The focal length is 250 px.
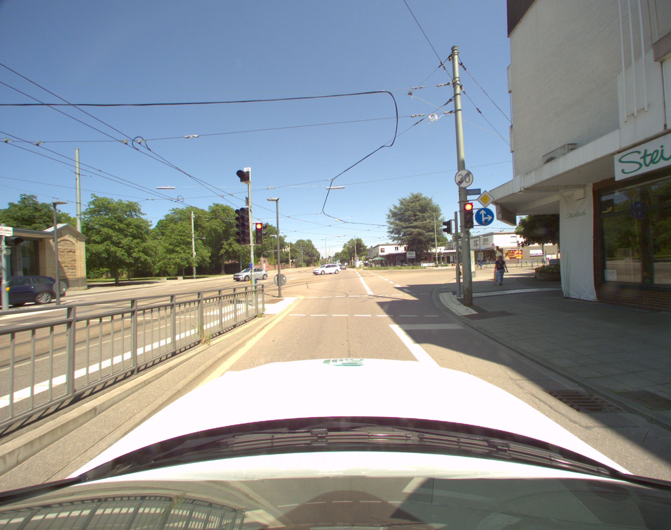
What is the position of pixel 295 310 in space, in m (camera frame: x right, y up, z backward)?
(-1.52, -1.59, -8.51)

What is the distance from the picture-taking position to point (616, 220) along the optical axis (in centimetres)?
708

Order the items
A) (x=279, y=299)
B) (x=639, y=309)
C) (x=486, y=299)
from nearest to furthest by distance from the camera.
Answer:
(x=639, y=309)
(x=486, y=299)
(x=279, y=299)

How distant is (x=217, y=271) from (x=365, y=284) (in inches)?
1928

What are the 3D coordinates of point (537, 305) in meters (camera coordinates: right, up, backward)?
(5.63, -1.20, -7.19)

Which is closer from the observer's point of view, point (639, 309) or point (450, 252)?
point (639, 309)

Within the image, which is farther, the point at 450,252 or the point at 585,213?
the point at 450,252

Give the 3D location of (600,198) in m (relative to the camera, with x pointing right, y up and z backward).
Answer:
(7.26, 1.78, -6.98)

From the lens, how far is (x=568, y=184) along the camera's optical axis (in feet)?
23.3

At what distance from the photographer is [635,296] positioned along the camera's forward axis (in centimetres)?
611

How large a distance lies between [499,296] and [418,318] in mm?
4392

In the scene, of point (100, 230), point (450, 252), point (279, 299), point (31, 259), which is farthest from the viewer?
point (450, 252)

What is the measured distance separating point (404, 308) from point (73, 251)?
2728cm

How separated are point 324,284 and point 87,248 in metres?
22.3

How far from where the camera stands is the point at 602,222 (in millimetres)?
6983

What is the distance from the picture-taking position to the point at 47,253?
18.9 m

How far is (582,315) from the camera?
5.85 metres

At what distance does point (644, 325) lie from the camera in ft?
15.6

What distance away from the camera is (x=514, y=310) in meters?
6.98

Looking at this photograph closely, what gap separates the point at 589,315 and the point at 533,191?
3596mm

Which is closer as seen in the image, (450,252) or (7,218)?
(7,218)

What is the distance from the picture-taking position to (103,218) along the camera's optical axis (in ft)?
82.7

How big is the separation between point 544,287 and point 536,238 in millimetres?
5425
